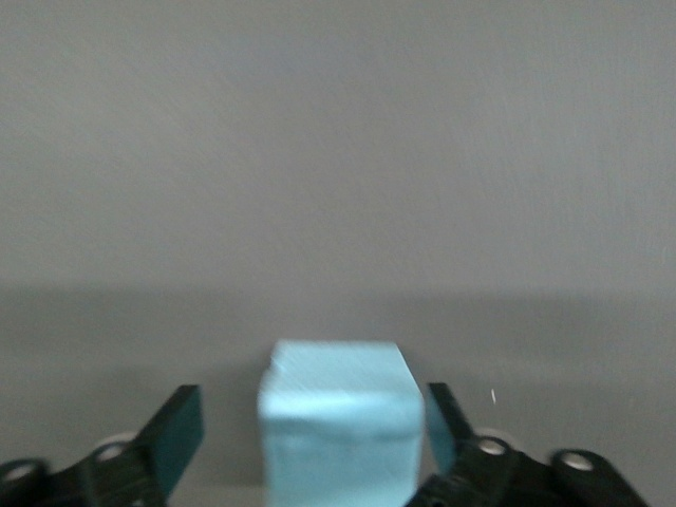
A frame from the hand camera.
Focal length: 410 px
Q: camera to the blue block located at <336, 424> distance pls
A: about 16.0 centimeters
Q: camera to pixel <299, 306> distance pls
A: about 20.5 centimeters
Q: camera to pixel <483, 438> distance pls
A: about 11.4 centimeters
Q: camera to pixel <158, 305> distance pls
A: about 20.3 centimeters
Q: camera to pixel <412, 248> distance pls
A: about 20.4 centimeters
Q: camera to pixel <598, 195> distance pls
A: about 20.4 centimeters
